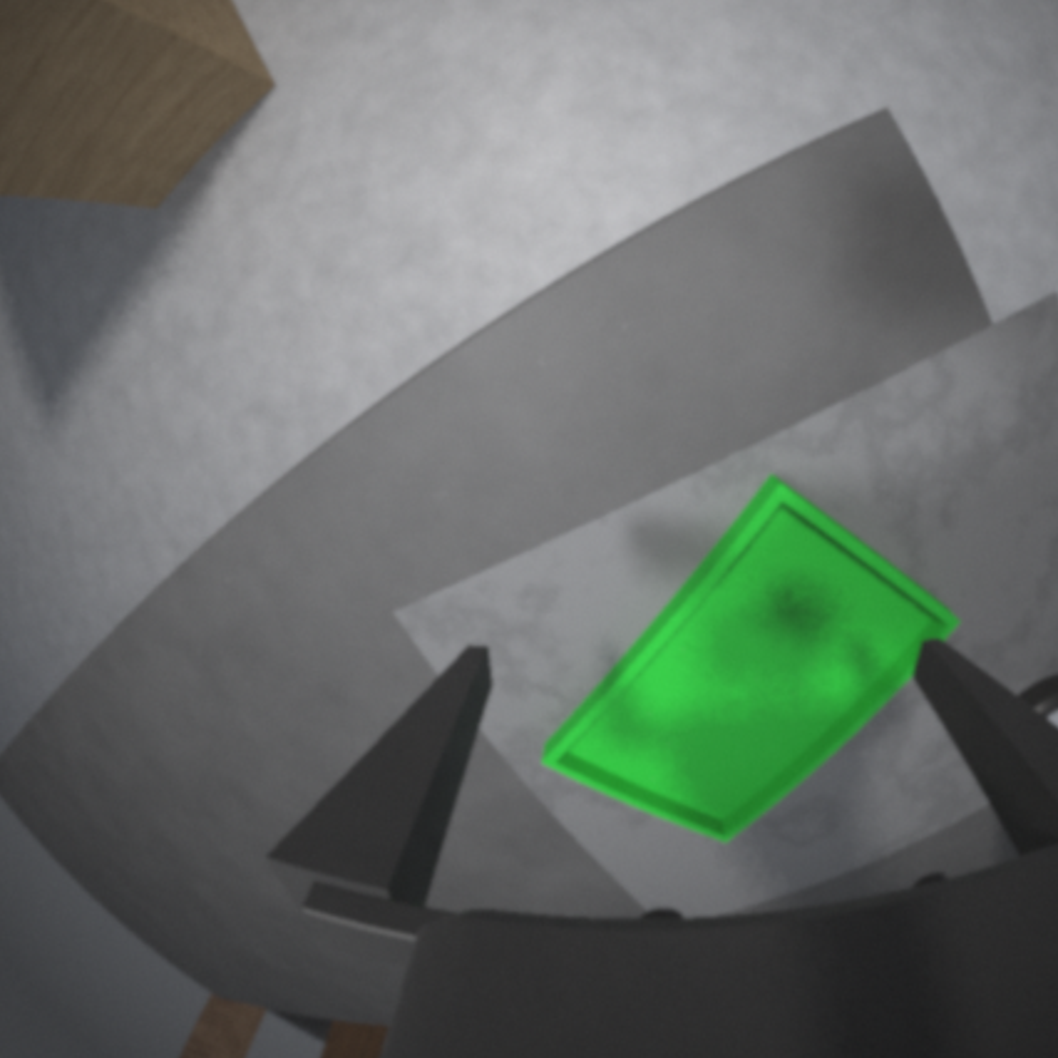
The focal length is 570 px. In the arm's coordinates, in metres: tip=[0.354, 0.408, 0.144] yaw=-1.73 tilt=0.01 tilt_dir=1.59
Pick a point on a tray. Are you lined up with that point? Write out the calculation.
Tray: at (751, 671)
Spot straight below the gripper: (680, 508)
Offset right in the picture ≈ 0.038 m
Offset up in the picture ≈ -0.082 m
Picture right, in the arm's axes = (cos(yaw), sin(yaw)) = (cos(-1.73), sin(-1.73)) = (-0.159, -0.987)
Picture up, in the arm's axes = (-sin(yaw), cos(yaw)) = (0.987, -0.159)
Move = offset right × picture right + offset up × picture up = 0.038 × (-0.159, -0.987) + (-0.082) × (0.987, -0.159) = (-0.087, -0.024) m
Target = tip + move = (0.354, 0.408) + (-0.087, -0.024) = (0.267, 0.384) m
Distance to move = √((-0.087)² + (-0.024)²) = 0.090 m
Lined up (within 0.02 m)? 0.090 ≥ 0.02, so no
